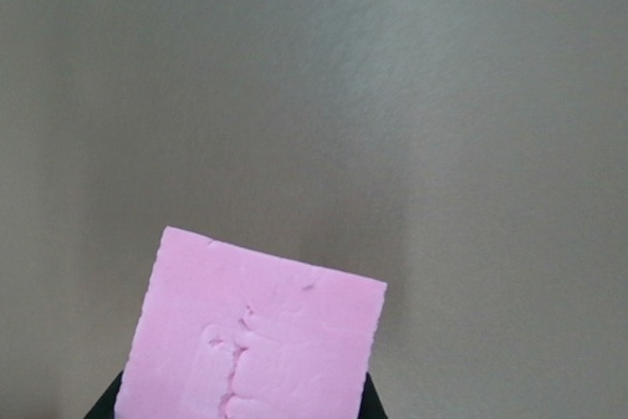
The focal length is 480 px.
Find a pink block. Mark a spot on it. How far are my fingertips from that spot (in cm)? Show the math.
Where the fingertips would meet: at (243, 409), depth ≈ 16.4 cm
Pink block: at (240, 393), depth ≈ 12.2 cm
Forward = object depth - fingertip depth = 12.2 - 16.4 = -4.2 cm
Right of the fingertips ≈ 0.2 cm
Down from the fingertips ≈ -2.0 cm
Straight-line distance = √(forward² + right² + down²) = √((-4.2)² + 0.2² + (-2.0)²) = 4.7 cm
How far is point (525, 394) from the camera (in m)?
0.199
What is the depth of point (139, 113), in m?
0.232
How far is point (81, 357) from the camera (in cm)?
22.0
